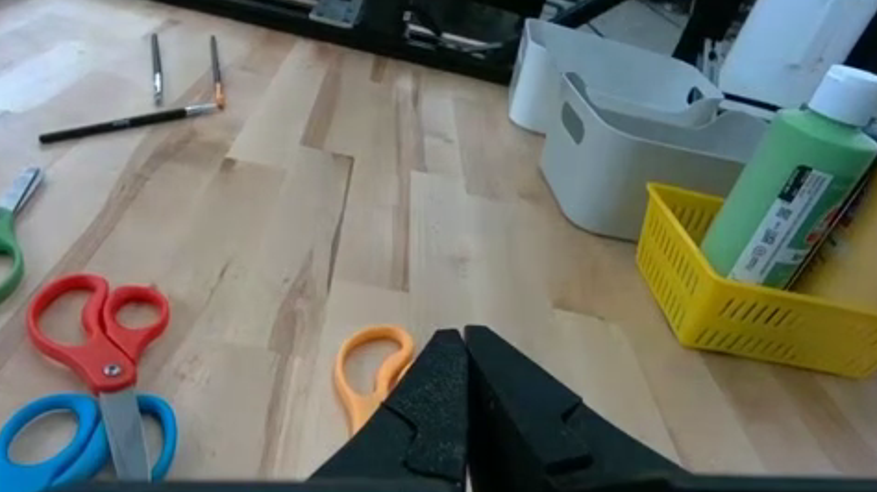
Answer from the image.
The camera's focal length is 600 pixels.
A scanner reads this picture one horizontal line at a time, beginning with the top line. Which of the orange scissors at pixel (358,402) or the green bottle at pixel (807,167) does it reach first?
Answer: the green bottle
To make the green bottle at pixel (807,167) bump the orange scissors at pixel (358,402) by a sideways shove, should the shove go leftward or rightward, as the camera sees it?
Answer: leftward
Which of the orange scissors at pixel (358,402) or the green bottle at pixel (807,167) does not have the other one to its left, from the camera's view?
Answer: the orange scissors
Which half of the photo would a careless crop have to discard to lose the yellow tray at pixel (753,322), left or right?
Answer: right
